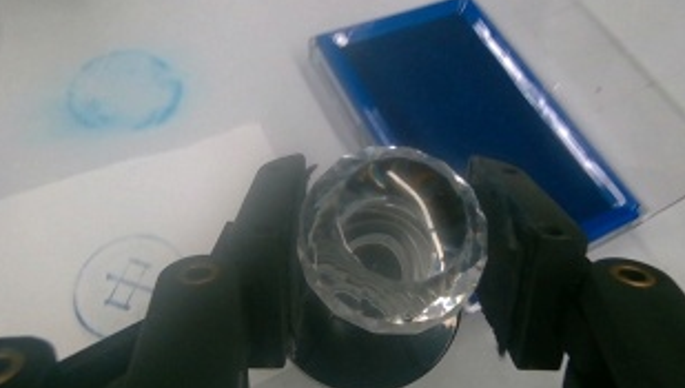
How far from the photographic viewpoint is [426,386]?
0.169 m

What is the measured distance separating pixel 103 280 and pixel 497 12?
23.0cm

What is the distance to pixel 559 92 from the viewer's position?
23.6 cm

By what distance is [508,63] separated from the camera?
0.722 ft

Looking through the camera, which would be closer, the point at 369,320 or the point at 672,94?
the point at 369,320

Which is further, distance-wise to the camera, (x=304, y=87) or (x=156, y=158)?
(x=304, y=87)

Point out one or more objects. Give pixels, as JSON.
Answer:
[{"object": "crystal-topped stamp", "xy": [393, 238]}]

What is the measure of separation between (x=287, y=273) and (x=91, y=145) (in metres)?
0.154

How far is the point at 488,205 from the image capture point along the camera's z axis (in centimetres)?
9.4

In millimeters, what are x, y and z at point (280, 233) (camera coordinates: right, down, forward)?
(-10, 7, 80)

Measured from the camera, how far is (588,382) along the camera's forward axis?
7.0cm

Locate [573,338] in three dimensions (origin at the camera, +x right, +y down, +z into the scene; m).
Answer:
(0.037, 0.023, 0.076)

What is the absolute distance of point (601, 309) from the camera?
0.216 feet

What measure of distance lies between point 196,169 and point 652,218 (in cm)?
19.7

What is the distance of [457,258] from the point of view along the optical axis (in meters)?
0.085

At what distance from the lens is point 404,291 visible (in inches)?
3.25

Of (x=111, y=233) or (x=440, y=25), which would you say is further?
(x=440, y=25)

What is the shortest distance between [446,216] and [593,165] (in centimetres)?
14.0
